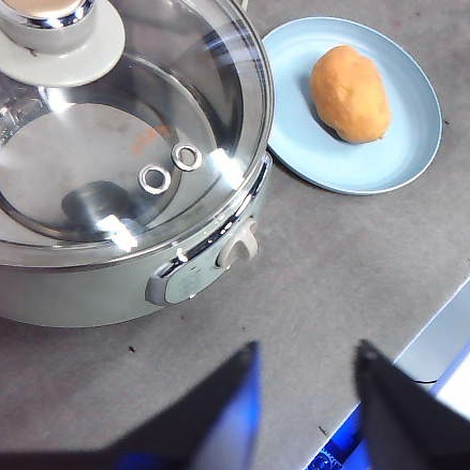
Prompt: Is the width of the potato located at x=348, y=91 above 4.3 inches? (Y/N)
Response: N.

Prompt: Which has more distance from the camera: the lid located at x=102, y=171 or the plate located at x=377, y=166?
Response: Probably the plate.

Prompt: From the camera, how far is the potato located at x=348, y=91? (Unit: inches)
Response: That's 17.2 inches.

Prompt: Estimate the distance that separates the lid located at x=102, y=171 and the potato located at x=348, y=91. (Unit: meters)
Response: approx 0.222 meters

